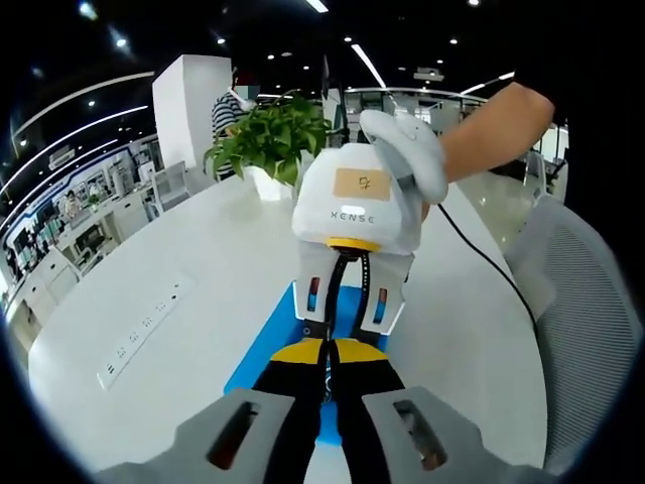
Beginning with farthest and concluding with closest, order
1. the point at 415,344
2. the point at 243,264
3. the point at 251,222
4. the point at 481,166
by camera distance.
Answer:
the point at 251,222 → the point at 243,264 → the point at 415,344 → the point at 481,166

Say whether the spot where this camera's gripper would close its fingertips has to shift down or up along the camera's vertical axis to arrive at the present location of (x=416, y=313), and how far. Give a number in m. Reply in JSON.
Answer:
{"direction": "down", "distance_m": 0.036}

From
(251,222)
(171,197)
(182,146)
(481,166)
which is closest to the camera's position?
(481,166)

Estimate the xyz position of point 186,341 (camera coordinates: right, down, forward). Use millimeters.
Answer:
(-200, 142, 233)

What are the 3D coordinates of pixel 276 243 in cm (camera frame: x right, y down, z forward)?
(-10.5, 0.3, 43.9)

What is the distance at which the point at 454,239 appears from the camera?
1.273 feet

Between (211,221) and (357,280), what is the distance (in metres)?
0.500

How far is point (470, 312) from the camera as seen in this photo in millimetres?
236

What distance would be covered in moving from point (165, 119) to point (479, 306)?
12.490 ft

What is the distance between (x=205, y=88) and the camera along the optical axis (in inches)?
84.54

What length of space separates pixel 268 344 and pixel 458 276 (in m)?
0.298

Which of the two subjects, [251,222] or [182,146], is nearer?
[251,222]

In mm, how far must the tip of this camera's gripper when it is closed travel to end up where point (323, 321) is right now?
39

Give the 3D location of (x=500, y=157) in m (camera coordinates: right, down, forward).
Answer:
(0.186, -0.090, 0.157)

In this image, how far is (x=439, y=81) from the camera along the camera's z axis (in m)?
3.880

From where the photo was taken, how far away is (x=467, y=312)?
0.238 metres

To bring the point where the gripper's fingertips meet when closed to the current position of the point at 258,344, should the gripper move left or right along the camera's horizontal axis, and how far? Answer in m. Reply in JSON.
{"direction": "left", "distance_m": 0.071}

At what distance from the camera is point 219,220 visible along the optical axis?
58.7 centimetres

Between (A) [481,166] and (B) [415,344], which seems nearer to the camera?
(A) [481,166]

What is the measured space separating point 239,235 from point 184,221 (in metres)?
0.324

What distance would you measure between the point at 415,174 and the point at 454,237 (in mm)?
381

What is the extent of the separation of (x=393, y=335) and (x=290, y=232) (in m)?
0.323

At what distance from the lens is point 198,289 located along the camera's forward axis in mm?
328

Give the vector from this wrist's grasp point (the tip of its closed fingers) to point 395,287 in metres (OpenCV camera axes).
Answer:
(0.046, -0.026, 0.031)

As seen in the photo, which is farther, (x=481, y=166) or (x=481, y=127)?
(x=481, y=166)

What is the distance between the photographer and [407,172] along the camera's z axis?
0.302 ft

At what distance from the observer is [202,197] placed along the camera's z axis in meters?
0.867
